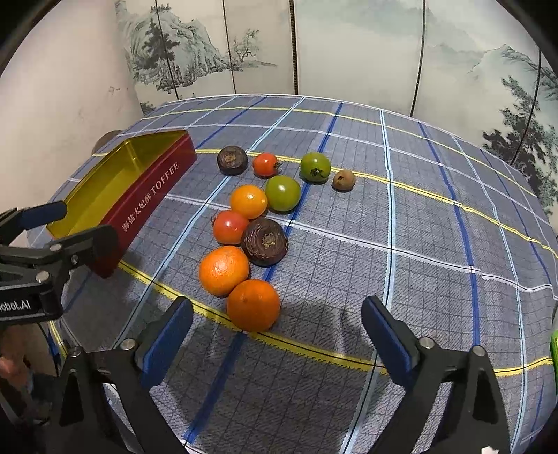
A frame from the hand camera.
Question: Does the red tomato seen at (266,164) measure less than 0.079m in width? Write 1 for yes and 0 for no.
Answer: 1

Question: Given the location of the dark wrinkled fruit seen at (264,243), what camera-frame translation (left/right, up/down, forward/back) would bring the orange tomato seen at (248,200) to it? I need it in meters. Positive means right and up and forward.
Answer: 0.016, -0.039, -0.024

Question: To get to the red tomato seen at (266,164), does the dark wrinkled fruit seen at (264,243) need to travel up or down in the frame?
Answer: up

